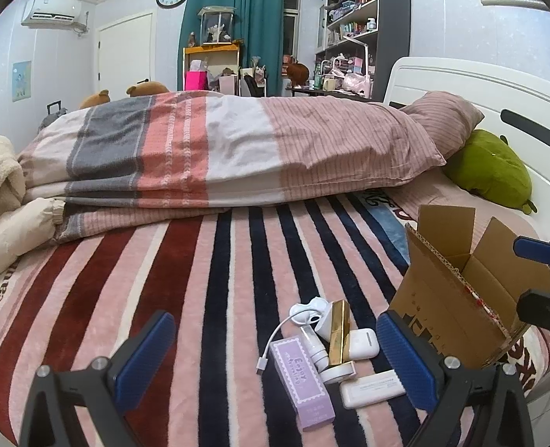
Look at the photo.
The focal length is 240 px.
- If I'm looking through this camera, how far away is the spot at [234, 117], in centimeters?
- 55.5 cm
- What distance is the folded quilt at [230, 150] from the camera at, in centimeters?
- 51.4 cm
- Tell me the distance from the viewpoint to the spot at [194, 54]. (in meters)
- 2.100 m
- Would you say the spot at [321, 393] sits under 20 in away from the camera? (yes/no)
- yes
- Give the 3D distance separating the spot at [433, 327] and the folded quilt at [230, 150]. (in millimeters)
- 497 mm
